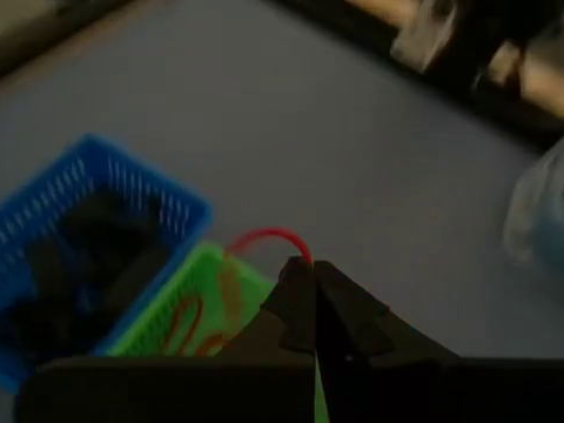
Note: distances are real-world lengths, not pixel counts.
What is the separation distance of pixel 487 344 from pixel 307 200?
0.658 ft

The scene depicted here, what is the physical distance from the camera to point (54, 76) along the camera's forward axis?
0.37 m

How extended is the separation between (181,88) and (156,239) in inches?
7.81

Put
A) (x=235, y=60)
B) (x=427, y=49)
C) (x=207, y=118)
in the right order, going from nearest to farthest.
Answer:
1. (x=207, y=118)
2. (x=235, y=60)
3. (x=427, y=49)

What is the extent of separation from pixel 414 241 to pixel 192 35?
1.102ft

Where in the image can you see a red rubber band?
(272, 232)

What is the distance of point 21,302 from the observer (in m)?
0.25

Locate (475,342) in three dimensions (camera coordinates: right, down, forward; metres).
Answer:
(0.165, 0.112, 0.322)

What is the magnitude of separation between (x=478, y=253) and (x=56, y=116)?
42.1cm

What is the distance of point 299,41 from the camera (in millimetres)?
476

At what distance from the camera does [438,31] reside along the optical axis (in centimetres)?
51.0

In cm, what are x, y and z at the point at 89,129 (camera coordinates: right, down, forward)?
(-17.7, -7.5, 34.9)

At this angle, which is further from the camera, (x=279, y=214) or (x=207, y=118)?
(x=207, y=118)

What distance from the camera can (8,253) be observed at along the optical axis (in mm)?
254

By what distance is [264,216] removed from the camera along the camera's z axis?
0.34m

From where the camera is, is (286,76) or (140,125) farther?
(286,76)

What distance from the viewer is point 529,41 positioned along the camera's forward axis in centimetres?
40.6

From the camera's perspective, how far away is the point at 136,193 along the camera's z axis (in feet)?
0.94
